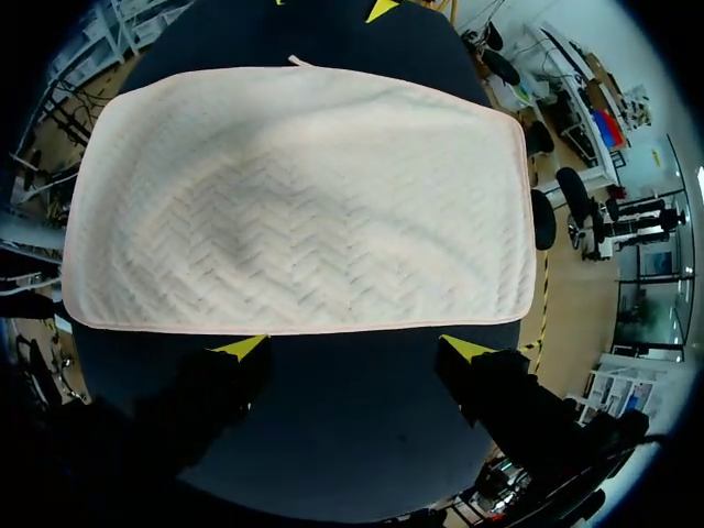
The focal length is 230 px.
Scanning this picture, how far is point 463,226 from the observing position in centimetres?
25.0

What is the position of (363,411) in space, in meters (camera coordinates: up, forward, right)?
(-0.167, 0.219, 0.007)

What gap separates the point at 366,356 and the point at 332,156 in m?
0.209

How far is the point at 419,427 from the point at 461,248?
231 millimetres

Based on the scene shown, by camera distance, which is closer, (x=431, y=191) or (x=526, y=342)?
(x=431, y=191)

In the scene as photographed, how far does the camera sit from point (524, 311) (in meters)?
0.263

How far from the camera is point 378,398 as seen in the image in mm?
223

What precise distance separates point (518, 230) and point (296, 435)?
1.268 feet

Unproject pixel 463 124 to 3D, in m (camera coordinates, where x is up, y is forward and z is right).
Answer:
(0.190, 0.256, 0.147)

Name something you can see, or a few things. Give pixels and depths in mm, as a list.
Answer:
- towel (297,199): 213 mm

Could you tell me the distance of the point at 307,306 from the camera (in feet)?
0.684

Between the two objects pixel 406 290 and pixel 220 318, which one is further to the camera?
pixel 406 290

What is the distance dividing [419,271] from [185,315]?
0.246 m

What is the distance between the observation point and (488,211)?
0.854 ft

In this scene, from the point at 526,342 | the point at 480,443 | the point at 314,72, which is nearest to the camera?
the point at 314,72

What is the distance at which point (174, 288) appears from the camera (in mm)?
179

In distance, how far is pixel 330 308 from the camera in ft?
0.699

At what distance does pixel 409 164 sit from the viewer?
9.43 inches
